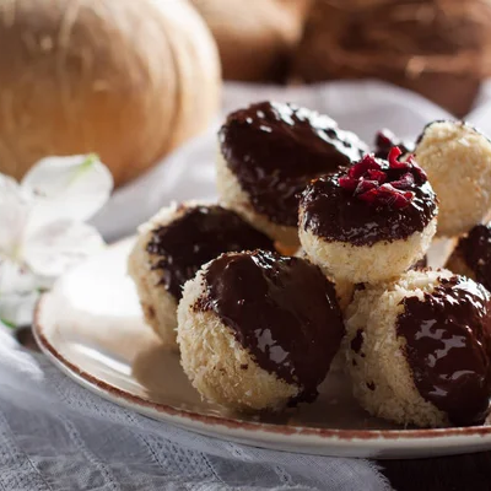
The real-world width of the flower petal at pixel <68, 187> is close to 1.7 cm.
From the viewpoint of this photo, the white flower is 41.4 cm away.
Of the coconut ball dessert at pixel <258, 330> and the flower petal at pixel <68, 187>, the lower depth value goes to the coconut ball dessert.
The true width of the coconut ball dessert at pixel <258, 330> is 3.6 cm.
